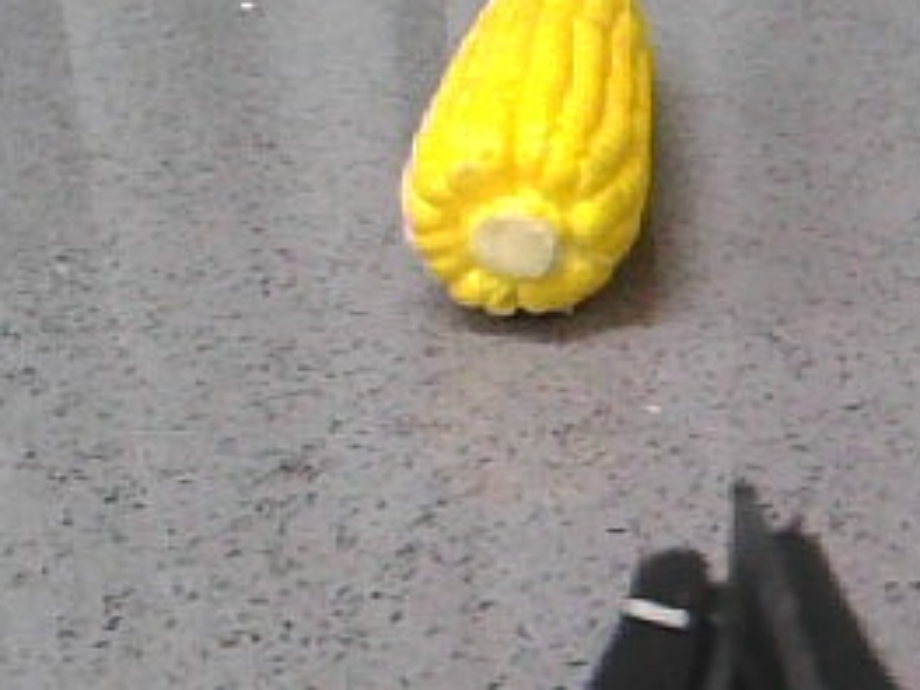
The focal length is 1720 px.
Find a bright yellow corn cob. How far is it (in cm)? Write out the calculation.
Pixel: (533, 138)
Endpoints: (414, 134), (655, 134)
Size in pixels = 655 − 414 = 241 px
Physical size ≈ 5.3 cm
Distance = focal length × physical size ÷ size in pixels = 1720 × 5.3 ÷ 241 = 37.8 cm
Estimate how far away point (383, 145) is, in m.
0.459
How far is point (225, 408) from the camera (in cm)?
33.3
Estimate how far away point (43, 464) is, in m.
0.315
